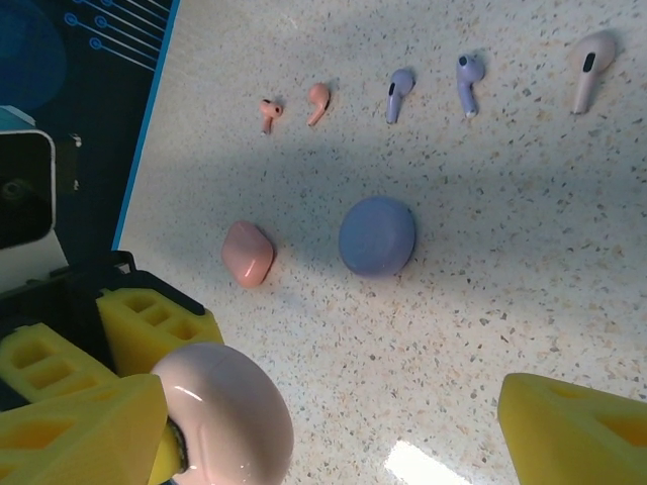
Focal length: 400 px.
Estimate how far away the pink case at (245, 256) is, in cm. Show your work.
Physical span ≈ 4.5 cm
Opposite edges: (235, 278), (260, 228)
Apparent span = sqrt((260 - 235)^2 + (278 - 228)^2) = 56 px
Distance = focal length * physical span / apparent span = 400 * 4.5 / 56 = 32.1 cm
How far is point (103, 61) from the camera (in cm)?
66.0
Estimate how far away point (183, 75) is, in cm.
56.8
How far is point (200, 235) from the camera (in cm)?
42.9
